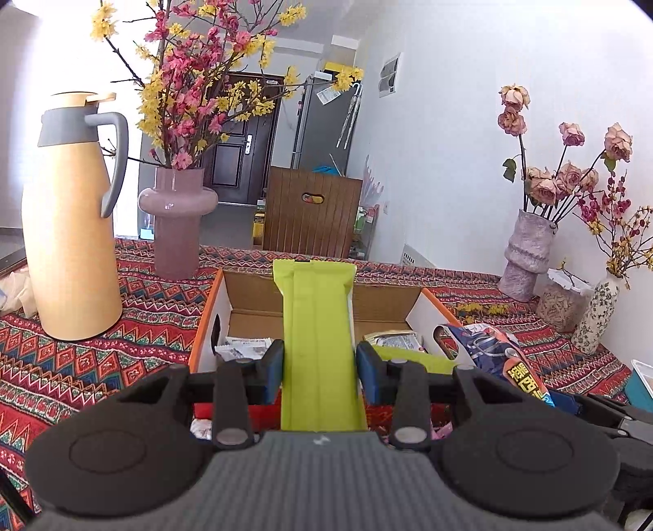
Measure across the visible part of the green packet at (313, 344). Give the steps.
True size ≈ 3.1 cm
Edges: (284, 346), (353, 343)
Apparent size = sqrt((353 - 284)^2 + (346 - 343)^2) = 69 px
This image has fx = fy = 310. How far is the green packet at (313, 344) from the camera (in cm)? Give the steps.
Distance = focal length * true size / apparent size = 310 * 3.1 / 69 = 13.9 cm
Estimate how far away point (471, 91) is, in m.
1.104
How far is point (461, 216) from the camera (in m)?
1.217
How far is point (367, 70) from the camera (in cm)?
254.5
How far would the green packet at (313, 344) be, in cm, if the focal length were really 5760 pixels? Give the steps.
Distance = focal length * true size / apparent size = 5760 * 3.1 / 69 = 258.8 cm
